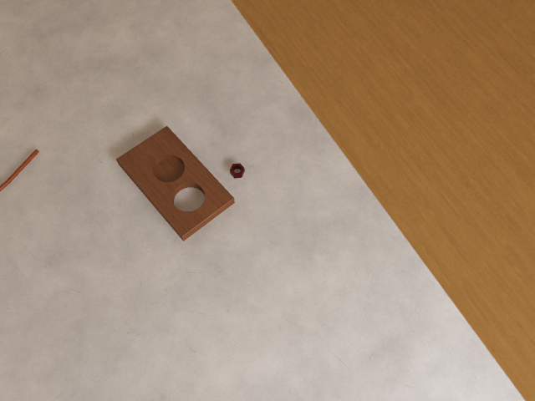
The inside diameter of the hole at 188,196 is 4 centimetres.
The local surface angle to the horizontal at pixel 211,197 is 0 degrees.
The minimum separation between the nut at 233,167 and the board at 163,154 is 2 centimetres.
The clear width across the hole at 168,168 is 4 centimetres.
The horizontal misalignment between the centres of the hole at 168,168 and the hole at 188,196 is 5 centimetres.
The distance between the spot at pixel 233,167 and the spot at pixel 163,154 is 9 centimetres.
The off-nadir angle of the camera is 26 degrees.
